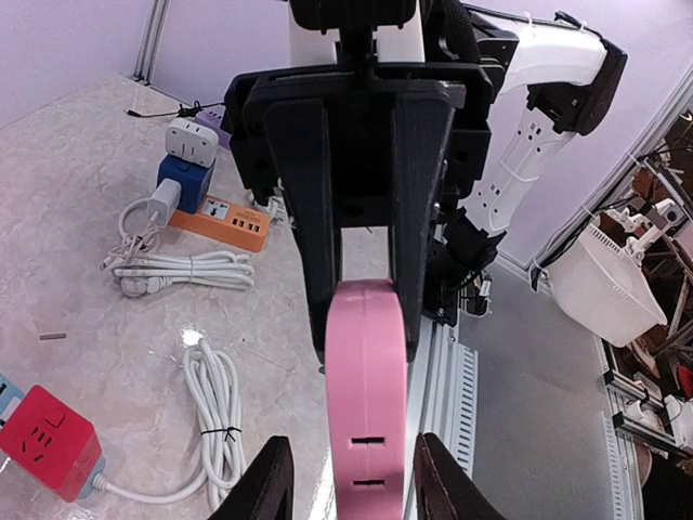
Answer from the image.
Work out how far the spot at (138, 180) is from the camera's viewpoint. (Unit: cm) Close to 50.3 cm.
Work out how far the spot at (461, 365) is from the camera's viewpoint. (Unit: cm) Close to 53.3 cm.
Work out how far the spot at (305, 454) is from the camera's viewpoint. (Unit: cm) Close to 35.4 cm.
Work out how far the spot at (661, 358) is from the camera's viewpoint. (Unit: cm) Close to 254.1 cm.
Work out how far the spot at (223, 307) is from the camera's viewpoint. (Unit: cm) Close to 43.3 cm.
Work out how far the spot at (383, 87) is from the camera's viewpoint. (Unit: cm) Close to 11.5 cm.
